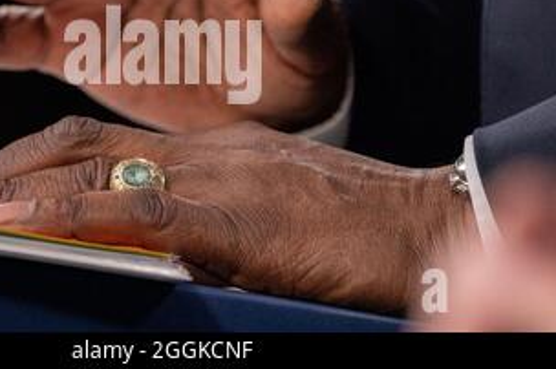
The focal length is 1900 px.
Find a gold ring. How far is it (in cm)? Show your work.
Position in the image: (138, 176)
Edges: (112, 176), (165, 176)
Span in pixels = 165 - 112 = 53 px
Physical span: about 2.3 cm
Depth = focal length * physical span / span in pixels = 1900 * 2.3 / 53 = 82.5 cm
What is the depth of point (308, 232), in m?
0.810
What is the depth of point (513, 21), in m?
0.983
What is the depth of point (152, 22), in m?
1.136
